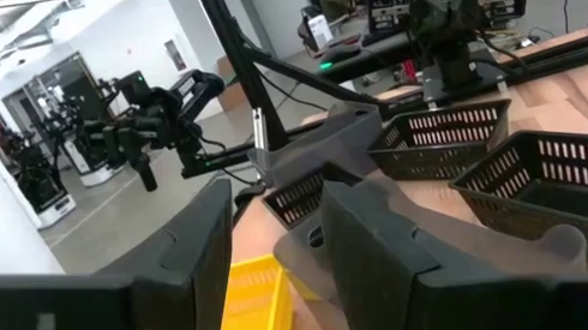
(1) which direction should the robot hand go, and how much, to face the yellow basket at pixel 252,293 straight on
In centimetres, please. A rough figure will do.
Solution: left 0 centimeters, then down 25 centimeters
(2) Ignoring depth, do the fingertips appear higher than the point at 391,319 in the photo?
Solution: yes
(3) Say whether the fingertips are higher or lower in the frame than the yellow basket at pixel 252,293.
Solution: higher
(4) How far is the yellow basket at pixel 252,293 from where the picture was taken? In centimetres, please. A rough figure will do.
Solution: 40 centimeters
